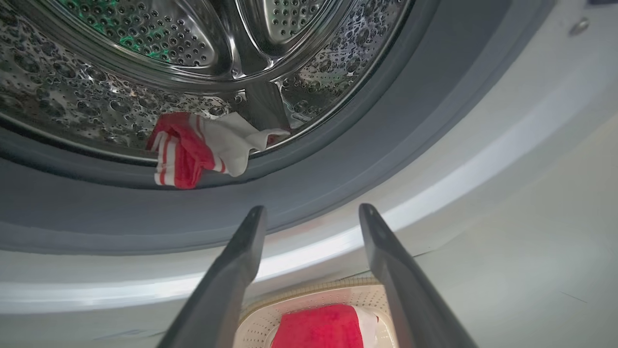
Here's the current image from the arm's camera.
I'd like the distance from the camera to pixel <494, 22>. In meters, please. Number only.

0.087

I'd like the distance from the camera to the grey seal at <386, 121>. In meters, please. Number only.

0.143

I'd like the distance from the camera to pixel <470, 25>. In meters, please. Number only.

0.095

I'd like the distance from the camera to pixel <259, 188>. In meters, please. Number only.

0.180

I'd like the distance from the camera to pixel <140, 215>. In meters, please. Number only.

0.160

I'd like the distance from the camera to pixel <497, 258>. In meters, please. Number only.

0.447

